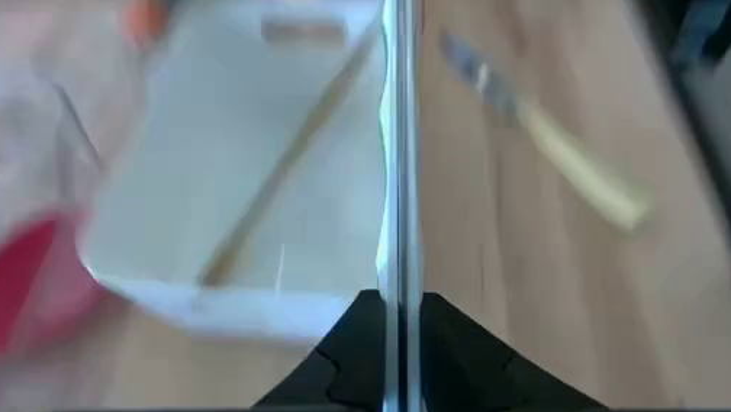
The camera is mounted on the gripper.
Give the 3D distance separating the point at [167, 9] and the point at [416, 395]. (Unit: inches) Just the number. 16.8
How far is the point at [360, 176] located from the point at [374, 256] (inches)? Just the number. 2.4
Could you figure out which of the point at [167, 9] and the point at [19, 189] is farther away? point at [167, 9]
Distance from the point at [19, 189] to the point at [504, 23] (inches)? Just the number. 15.4
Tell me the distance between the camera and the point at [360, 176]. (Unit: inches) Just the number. 12.2
